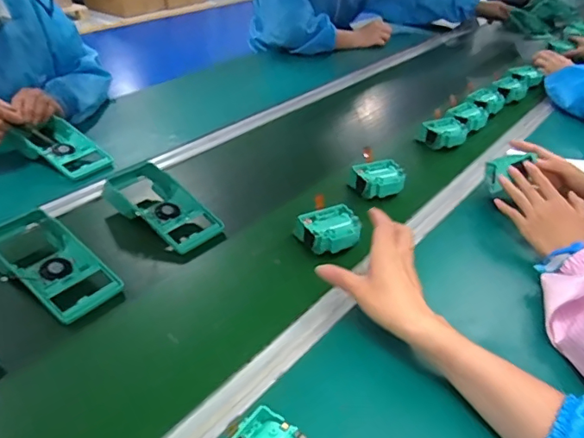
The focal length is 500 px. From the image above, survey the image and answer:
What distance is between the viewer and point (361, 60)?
5.001 ft

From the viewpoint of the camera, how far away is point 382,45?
148.9 centimetres

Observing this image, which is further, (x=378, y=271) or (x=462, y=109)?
(x=462, y=109)

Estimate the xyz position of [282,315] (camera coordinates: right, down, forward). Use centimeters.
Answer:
(-1.0, 11.8, 60.0)

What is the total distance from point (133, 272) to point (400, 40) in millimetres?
1530

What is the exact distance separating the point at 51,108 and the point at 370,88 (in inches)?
56.18

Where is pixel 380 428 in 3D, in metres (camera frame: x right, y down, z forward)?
(0.085, 0.198, 0.458)

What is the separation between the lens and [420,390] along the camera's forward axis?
484mm

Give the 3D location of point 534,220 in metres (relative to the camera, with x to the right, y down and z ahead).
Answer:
(0.332, 0.002, 0.655)

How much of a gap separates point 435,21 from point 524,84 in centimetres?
60.5

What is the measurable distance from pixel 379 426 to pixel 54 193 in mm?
730

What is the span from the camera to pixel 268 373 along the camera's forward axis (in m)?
0.506

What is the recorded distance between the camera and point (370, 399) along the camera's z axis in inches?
18.91

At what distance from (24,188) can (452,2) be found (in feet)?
4.572

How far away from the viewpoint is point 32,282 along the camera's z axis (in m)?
0.602

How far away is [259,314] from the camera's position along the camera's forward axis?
0.593m

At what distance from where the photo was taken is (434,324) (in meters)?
0.469

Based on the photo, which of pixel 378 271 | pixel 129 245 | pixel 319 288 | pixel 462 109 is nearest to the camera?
pixel 378 271

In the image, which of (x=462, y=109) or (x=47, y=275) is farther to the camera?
(x=462, y=109)

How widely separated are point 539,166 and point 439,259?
21.5 cm

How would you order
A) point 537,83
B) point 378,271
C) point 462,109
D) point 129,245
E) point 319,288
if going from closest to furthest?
1. point 378,271
2. point 319,288
3. point 129,245
4. point 462,109
5. point 537,83

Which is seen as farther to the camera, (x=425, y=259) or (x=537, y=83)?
(x=537, y=83)

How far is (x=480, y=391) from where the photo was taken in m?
0.441
